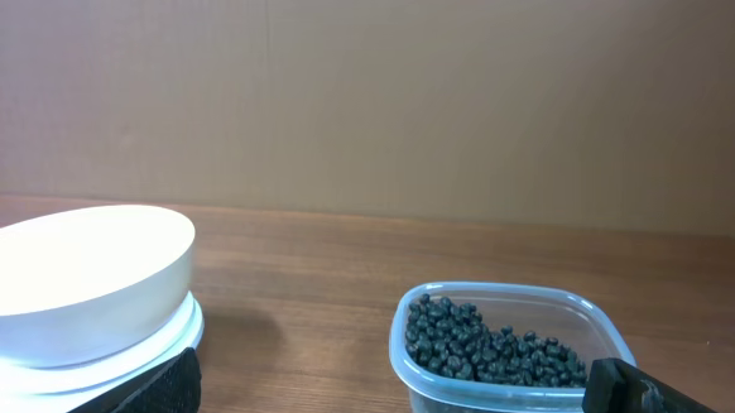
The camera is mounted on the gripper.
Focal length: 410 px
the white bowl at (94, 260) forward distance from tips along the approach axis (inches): 10.0
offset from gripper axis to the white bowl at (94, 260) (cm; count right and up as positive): -28.3, -11.2
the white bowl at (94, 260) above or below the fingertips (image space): above
